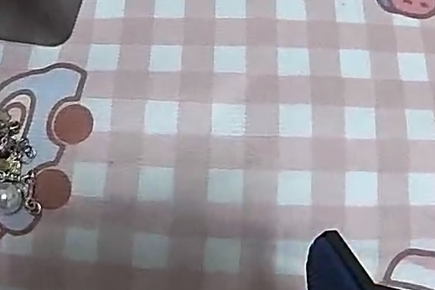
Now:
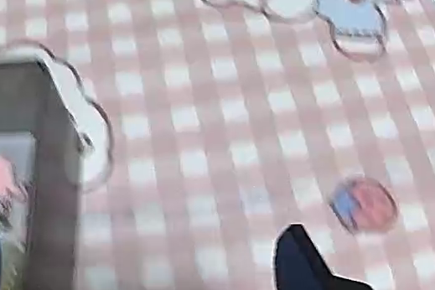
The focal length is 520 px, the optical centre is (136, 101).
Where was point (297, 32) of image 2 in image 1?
out of view
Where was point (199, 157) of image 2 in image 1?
out of view
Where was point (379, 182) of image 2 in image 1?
out of view
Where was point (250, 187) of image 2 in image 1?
out of view
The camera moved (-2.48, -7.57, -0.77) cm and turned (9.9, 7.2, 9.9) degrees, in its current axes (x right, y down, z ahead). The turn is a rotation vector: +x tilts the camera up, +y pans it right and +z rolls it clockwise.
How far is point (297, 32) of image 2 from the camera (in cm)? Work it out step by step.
Match in image 1: out of view, so can't triangulate
Depth by eye ≈ 26.7 cm
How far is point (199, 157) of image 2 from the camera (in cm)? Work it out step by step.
Match in image 1: out of view, so can't triangulate
Depth by eye ≈ 23.9 cm
